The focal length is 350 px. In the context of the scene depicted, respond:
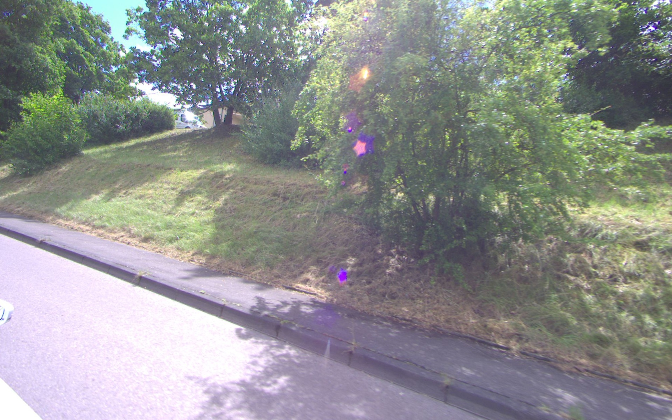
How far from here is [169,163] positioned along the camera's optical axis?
1448 centimetres

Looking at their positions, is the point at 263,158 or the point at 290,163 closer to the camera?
the point at 290,163

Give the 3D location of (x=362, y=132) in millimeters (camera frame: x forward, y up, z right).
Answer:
(4985, 1214, 360)

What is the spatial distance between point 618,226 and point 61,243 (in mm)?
11418

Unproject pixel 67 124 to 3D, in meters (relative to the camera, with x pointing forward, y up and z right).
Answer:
(18.25, 4.83, -14.29)

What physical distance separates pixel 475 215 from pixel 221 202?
7.09m

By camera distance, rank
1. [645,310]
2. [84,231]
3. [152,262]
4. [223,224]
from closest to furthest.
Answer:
[645,310], [152,262], [223,224], [84,231]

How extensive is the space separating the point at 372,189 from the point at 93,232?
8506 millimetres

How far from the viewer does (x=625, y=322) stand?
15.1ft

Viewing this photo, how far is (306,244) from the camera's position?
744 cm

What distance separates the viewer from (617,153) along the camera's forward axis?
218 inches

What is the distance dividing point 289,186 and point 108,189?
8040 mm

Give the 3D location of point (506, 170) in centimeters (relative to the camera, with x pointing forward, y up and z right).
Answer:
(528, 71, 258)

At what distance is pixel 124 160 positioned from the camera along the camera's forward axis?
15923 mm

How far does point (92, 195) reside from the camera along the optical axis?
42.5 feet

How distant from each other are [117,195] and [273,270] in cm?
875

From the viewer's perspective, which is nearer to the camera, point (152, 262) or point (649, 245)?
point (649, 245)

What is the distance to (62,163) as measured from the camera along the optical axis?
58.6 ft

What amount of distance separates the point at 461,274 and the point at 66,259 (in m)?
7.51

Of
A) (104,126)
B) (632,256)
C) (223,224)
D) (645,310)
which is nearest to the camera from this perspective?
(645,310)

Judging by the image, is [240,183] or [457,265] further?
[240,183]

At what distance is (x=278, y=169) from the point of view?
13.1 meters

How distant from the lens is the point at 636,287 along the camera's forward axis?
505 centimetres
